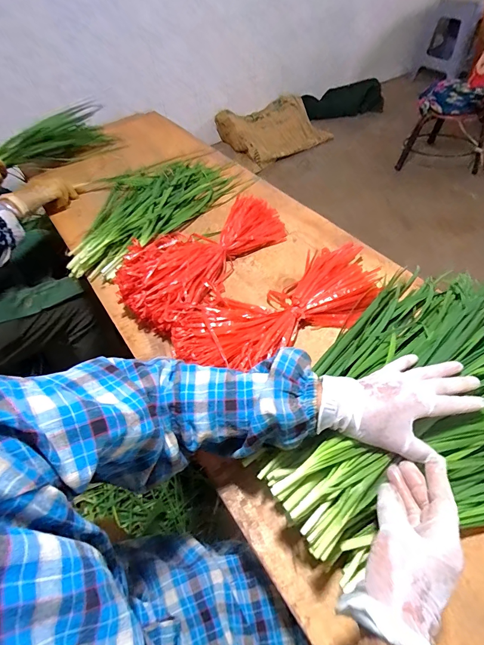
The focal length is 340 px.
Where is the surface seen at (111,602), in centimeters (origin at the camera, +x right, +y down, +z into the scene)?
(-8.6, 18.6, 22.7)

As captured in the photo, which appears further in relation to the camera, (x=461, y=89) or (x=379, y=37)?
(x=379, y=37)

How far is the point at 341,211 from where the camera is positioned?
1.421 m

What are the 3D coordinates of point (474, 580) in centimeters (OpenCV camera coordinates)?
(22.9, 25.5, 33.7)

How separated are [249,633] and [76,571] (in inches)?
12.04

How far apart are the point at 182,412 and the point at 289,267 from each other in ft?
1.216

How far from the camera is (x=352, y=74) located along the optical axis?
2242mm

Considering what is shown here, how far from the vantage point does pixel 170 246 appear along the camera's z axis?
0.585 metres

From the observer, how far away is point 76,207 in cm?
79.3

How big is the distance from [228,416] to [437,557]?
19.2cm

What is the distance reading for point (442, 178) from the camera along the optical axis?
64.71 inches

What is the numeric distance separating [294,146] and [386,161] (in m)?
0.504

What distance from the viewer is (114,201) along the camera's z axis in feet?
2.582

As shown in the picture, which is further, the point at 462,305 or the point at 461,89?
the point at 461,89

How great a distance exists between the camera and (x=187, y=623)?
391 mm

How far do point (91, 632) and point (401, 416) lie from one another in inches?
11.13

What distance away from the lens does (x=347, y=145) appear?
184.7 cm

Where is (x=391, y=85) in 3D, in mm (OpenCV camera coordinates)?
(1008, -1601, 2291)

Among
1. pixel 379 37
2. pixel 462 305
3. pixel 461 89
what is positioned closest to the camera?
pixel 462 305

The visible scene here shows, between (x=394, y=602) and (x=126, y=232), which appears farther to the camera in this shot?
(x=126, y=232)

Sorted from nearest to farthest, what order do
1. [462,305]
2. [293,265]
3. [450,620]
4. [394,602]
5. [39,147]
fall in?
1. [394,602]
2. [450,620]
3. [462,305]
4. [293,265]
5. [39,147]

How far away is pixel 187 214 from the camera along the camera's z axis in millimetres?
727

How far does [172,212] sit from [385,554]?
66.7 cm
